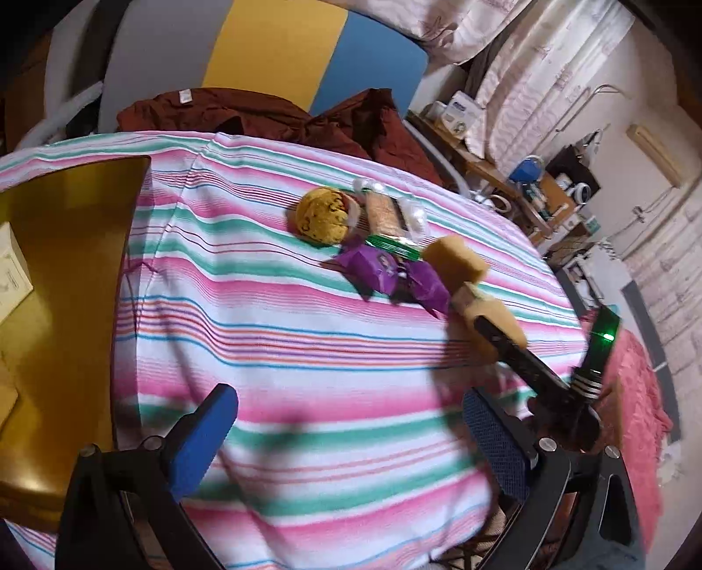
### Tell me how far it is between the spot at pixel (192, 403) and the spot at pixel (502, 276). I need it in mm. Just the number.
514

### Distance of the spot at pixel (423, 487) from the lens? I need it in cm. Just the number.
17.2

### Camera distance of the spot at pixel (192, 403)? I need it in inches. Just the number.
5.6

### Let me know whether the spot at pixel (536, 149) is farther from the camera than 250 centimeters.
No.

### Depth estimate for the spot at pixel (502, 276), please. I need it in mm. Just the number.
452

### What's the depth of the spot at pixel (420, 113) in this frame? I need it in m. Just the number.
1.134

